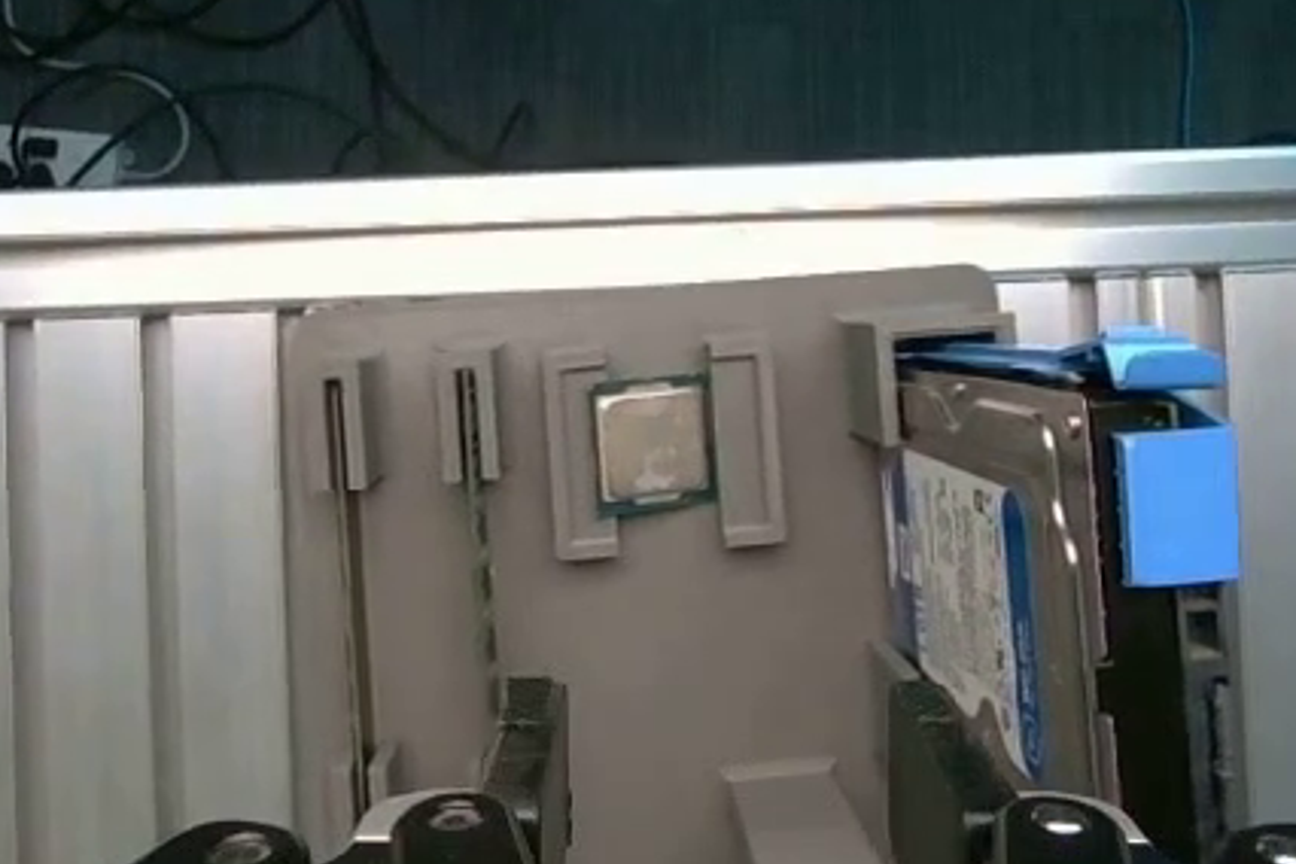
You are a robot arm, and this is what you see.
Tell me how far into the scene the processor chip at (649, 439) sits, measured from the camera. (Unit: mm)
around 339 millimeters
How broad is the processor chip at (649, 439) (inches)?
around 1.3 inches
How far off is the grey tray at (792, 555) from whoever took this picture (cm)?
around 34.8 centimeters
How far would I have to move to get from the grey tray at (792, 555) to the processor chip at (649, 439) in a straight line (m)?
around 0.055 meters
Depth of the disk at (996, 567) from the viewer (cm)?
around 25.3 centimeters
